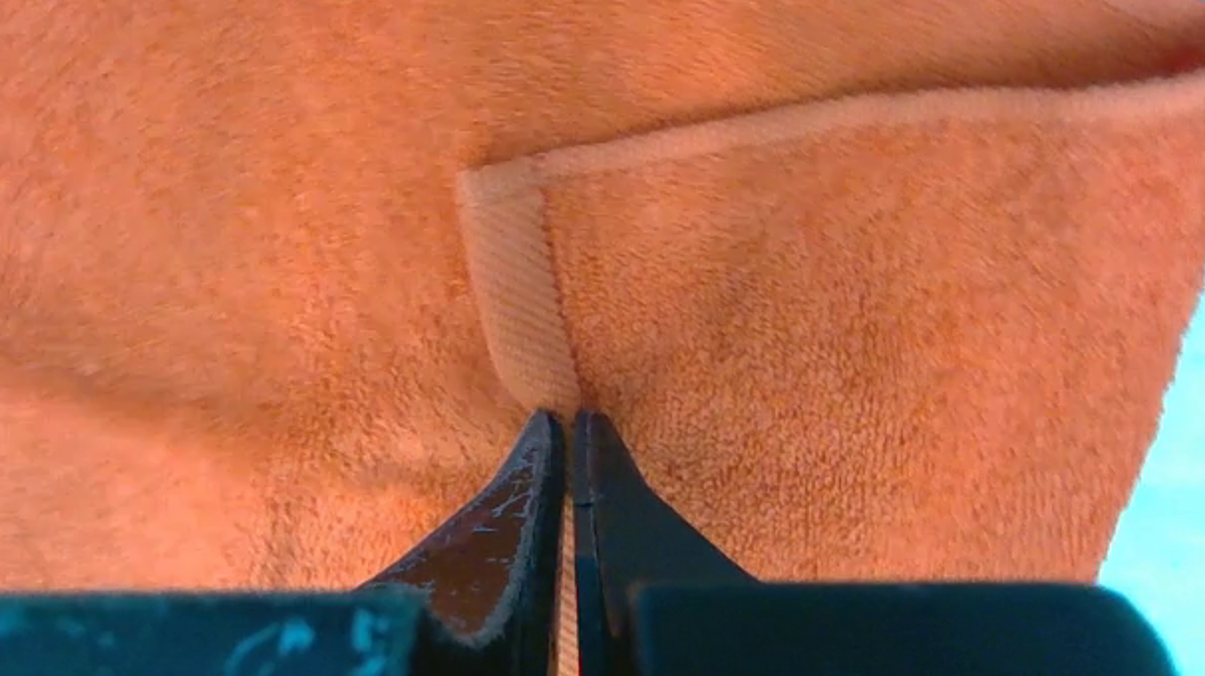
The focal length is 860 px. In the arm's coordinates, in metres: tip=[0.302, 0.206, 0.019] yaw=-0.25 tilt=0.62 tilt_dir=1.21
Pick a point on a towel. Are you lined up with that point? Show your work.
Towel: pixel (315, 144)
Going straight down, the gripper lands at: (575, 425)
Offset right in the image ≈ -0.040 m
Offset up in the image ≈ 0.049 m
Image right, in the arm's axes = (cos(yaw), sin(yaw)) = (cos(-0.25), sin(-0.25)) = (0.969, -0.247)
Image up, in the arm's axes = (-sin(yaw), cos(yaw)) = (0.247, 0.969)
Move = offset right × image right + offset up × image up = -0.040 × (0.969, -0.247) + 0.049 × (0.247, 0.969) = (-0.027, 0.057) m
New position = tip + move = (0.302, 0.206) + (-0.027, 0.057) = (0.275, 0.263) m
Length of the move = √((-0.027)² + 0.057²) = 0.063 m
Lined up (within 0.02 m)? 0.063 ≥ 0.02, so no
